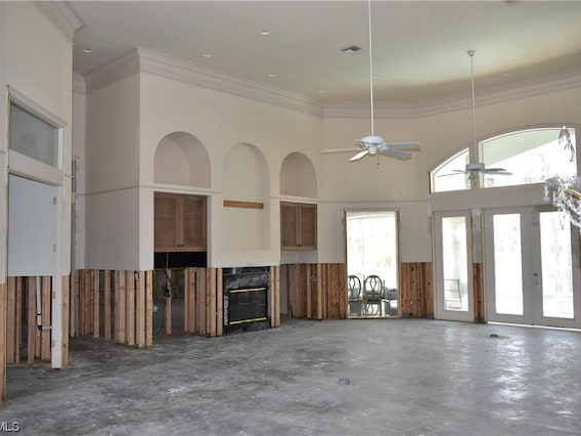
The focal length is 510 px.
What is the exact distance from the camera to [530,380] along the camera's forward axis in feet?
20.0

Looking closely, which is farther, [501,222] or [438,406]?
[501,222]

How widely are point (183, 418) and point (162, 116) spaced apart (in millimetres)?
5325

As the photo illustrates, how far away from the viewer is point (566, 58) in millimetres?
9148

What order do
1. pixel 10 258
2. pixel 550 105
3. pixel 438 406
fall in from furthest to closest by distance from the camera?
1. pixel 550 105
2. pixel 10 258
3. pixel 438 406

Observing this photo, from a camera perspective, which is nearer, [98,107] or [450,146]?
[98,107]

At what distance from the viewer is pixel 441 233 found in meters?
11.4

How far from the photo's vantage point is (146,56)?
835 centimetres

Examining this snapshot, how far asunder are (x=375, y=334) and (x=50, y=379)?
550 centimetres

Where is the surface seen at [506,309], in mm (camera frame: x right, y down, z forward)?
(4384, 1856, 10506)

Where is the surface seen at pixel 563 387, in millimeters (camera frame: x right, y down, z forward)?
(3032, 1884, 5779)

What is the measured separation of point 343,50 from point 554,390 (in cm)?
582

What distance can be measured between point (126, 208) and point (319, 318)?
4.92 metres

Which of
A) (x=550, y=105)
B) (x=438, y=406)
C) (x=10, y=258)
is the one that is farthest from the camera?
(x=550, y=105)

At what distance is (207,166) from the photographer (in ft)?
30.4

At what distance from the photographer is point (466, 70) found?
31.7ft

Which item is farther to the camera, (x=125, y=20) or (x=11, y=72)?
(x=125, y=20)

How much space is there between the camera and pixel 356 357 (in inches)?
291

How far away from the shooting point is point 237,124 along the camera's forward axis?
9800 millimetres

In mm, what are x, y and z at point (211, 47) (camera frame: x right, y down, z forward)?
(-1282, -2751, 8263)

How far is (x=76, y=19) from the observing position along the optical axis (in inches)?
273

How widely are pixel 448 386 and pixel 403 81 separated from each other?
20.9ft

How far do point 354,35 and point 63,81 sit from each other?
4.28 m
